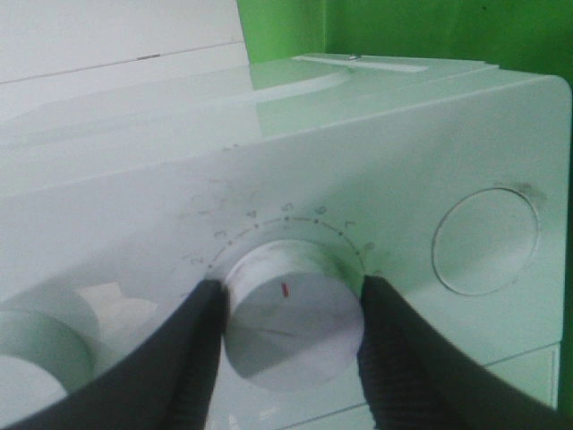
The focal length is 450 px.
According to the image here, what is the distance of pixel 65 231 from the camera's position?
0.362 ft

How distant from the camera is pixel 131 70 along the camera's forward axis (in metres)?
0.71

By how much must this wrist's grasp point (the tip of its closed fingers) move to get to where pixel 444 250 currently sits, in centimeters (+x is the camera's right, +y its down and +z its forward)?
(4.4, -1.7, 0.4)

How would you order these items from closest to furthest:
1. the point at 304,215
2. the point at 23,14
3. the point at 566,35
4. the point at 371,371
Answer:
the point at 371,371
the point at 304,215
the point at 566,35
the point at 23,14

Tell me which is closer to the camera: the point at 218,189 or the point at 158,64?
the point at 218,189

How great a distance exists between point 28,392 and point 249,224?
6.4 centimetres

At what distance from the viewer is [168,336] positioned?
0.279ft

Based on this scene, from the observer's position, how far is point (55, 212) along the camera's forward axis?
0.11 m

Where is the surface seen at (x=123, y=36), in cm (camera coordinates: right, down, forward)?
(-25.3, -25.2, 69.9)

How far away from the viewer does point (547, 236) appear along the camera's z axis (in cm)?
13.0

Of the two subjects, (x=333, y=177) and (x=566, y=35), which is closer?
(x=333, y=177)

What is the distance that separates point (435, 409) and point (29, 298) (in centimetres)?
9.9

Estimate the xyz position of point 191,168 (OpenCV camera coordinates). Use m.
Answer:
(-0.023, -0.007, 0.108)

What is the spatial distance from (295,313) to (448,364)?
3.6 centimetres

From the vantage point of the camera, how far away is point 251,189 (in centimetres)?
11.2

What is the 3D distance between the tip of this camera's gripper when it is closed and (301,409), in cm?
3.9

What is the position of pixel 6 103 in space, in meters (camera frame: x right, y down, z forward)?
(-0.434, -0.148, 0.700)

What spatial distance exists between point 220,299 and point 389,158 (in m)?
0.06

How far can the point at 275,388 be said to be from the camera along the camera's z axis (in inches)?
4.45

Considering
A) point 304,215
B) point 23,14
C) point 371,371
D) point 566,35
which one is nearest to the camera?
point 371,371

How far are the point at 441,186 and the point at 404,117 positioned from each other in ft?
0.07

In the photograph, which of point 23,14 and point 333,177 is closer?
point 333,177

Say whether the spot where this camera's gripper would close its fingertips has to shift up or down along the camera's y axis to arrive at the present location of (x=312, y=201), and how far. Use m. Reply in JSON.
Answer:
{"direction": "up", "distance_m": 0.031}

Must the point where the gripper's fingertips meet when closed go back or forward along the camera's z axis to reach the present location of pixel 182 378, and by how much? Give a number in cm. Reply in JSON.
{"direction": "back", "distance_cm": 4.7}

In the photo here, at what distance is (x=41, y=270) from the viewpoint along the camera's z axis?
11.3 cm

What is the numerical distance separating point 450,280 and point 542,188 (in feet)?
0.12

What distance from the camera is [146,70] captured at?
2.362ft
